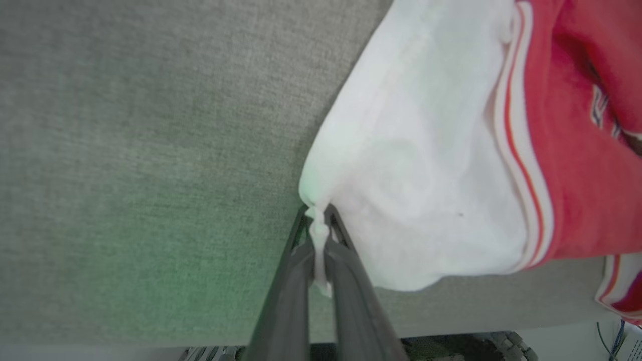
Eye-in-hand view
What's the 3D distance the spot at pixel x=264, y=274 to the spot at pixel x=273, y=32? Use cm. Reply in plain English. Estimated: 8.7 centimeters.
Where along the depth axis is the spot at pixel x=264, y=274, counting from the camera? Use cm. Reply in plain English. I'd say 9.6 centimeters.
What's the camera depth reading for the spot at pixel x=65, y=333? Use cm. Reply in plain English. It's 8.2 centimeters away.
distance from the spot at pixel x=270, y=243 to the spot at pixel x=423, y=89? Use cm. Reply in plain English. Roughly 8.2 centimeters.
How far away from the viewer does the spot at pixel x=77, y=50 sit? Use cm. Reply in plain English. The camera is 6.6 centimeters from the spot at pixel x=77, y=50.
